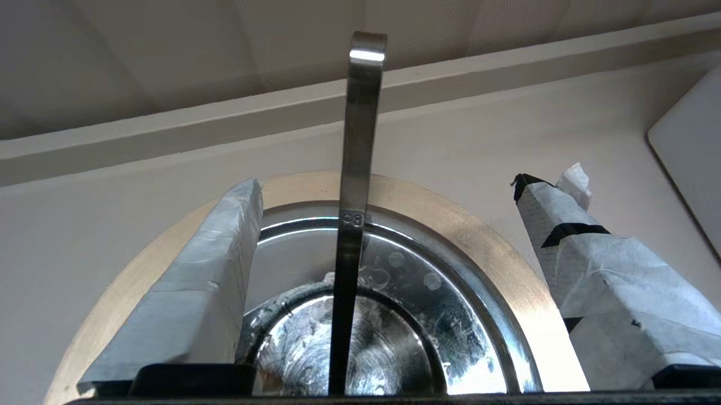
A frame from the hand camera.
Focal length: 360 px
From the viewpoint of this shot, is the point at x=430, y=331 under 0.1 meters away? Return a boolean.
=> false
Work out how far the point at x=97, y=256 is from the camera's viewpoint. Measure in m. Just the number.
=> 0.232
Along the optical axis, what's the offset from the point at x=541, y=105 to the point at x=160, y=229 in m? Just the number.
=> -0.047
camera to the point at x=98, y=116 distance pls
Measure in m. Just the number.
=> 0.253
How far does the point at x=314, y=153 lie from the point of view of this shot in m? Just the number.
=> 0.263
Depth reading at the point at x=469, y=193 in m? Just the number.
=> 0.255
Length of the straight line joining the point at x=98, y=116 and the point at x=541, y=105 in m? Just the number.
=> 0.330
